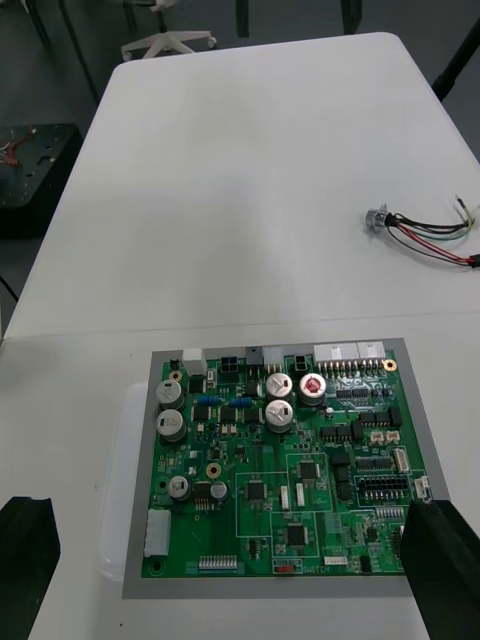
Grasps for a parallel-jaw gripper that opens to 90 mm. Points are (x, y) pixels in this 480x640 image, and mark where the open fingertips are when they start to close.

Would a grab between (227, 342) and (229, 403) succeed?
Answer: Yes

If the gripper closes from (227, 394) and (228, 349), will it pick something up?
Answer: Yes

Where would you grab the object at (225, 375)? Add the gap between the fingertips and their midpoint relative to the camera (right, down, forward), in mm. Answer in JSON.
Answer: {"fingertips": [[229, 393], [230, 350]], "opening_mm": 35, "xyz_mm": [-3, 37, 289]}

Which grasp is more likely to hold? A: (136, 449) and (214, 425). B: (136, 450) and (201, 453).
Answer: A

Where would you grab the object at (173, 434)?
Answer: [[150, 437], [197, 421]]

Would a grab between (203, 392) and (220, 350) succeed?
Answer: No

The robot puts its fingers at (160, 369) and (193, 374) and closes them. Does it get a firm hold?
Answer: No

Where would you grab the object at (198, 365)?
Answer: [[193, 390], [209, 347]]

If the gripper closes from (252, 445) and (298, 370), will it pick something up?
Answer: No

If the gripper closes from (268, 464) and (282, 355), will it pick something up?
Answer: Yes

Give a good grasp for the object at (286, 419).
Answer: [[273, 369], [285, 448]]

